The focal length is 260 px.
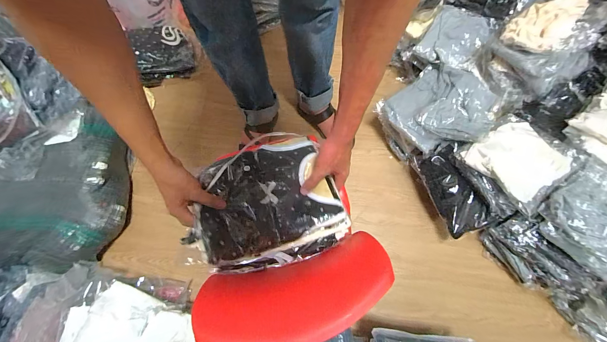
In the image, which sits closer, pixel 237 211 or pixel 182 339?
pixel 237 211

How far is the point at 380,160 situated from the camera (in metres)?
0.935

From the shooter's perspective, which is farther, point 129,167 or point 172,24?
point 172,24

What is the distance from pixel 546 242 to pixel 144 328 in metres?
1.013

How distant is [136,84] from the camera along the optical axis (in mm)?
361

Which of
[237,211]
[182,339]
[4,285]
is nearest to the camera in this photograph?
[237,211]

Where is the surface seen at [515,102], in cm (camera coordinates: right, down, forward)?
(65.4, -21.3, 80.6)

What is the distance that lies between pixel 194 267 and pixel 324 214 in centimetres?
55.5

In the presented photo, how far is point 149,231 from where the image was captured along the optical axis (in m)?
0.856

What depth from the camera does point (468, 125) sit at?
780 millimetres

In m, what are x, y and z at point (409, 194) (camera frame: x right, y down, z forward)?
(0.370, 0.080, 0.907)

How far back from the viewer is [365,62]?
13.87 inches

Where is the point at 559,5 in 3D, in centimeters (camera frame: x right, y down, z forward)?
(71.1, -45.8, 72.4)

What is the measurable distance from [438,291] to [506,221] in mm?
300

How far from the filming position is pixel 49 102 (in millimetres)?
700

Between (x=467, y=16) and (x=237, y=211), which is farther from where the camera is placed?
(x=467, y=16)

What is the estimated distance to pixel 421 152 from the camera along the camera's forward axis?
2.684 feet

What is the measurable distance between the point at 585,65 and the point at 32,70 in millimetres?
1566

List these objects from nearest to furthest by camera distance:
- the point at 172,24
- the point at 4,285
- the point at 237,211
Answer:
the point at 237,211 < the point at 4,285 < the point at 172,24

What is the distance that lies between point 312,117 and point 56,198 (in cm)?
79.0

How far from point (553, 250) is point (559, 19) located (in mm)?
618

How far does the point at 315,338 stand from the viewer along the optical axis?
1.058 feet

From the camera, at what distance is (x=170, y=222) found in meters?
0.879
